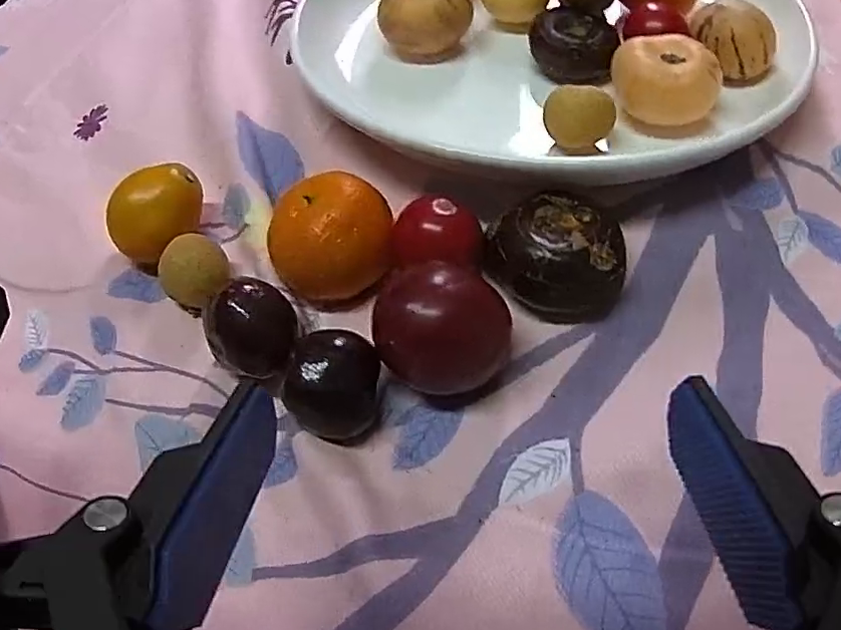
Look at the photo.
Question: Rotate the picture 90 degrees clockwise: which edge, bottom or top, is the small tan fruit seen at (194,271) now closer to?
Answer: Top

Question: Turn the photo upside down with a half-turn. Is the yellow fruit seen at (156,211) then to the left or right of the small red fruit seen at (437,229)?
Answer: Right

Question: To list the small red fruit seen at (437,229) after the yellow fruit seen at (156,211) when naming things across the image from one edge to the other, which edge, right or left, do you begin at?
Answer: Left

Question: For the small tan fruit seen at (194,271) to be deleted by the crop, which half of the frame should be trimmed off, left or right?
Answer: Left

